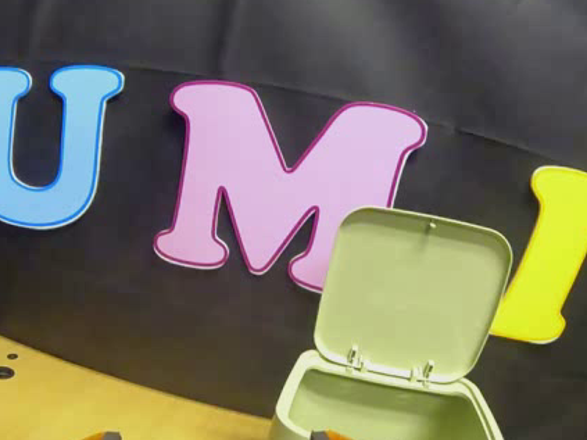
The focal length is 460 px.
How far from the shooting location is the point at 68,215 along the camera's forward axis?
63.3 centimetres

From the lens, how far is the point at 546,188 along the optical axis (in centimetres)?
55.6

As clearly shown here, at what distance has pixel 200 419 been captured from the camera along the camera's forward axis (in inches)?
27.21

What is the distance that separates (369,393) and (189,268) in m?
0.34

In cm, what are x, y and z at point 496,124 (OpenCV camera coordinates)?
(28.2, -15.0, 55.4)

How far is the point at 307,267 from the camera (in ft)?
2.04

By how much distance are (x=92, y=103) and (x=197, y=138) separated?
0.18m

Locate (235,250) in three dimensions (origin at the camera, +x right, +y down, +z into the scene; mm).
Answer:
(-83, 50, 632)

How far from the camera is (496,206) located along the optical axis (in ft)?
1.89

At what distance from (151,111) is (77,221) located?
235 millimetres

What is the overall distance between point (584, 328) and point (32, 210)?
932mm

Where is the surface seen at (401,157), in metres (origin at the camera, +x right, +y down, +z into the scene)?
(0.146, -0.094, 0.575)

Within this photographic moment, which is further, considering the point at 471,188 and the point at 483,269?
the point at 471,188

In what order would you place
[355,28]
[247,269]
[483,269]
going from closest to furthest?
1. [483,269]
2. [355,28]
3. [247,269]

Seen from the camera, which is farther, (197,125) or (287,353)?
(287,353)

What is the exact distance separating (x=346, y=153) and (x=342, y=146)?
0.46 inches

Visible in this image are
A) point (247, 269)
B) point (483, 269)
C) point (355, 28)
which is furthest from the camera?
point (247, 269)

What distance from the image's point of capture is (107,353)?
749mm

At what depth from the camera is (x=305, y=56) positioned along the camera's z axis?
0.57 metres

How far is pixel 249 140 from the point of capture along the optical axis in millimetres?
590

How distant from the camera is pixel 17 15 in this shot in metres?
0.56

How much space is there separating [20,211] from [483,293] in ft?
2.25
